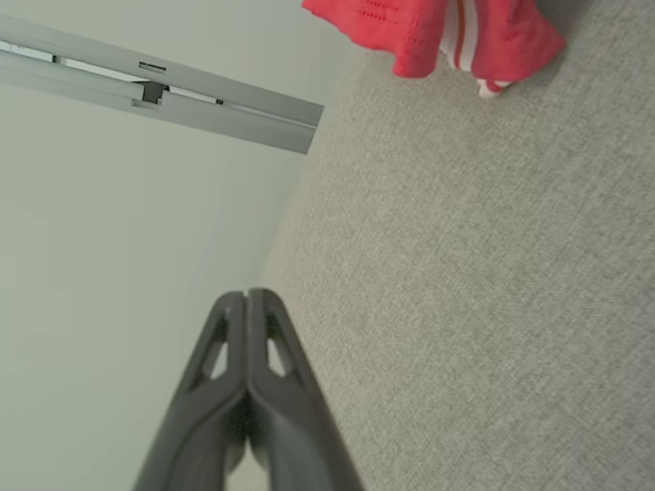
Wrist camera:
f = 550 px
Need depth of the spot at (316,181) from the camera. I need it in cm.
Roughly 40.2cm from the viewpoint.

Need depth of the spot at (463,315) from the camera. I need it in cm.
Roughly 22.1cm from the viewpoint.

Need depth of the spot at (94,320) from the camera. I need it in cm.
Roughly 85.0cm from the viewpoint.

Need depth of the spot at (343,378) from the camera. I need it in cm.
Roughly 29.2cm from the viewpoint.

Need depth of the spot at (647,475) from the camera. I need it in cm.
Roughly 15.3cm from the viewpoint.

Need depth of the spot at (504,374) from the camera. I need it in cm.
Roughly 19.8cm from the viewpoint.

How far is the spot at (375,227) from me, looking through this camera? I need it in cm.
Its depth is about 29.4cm.

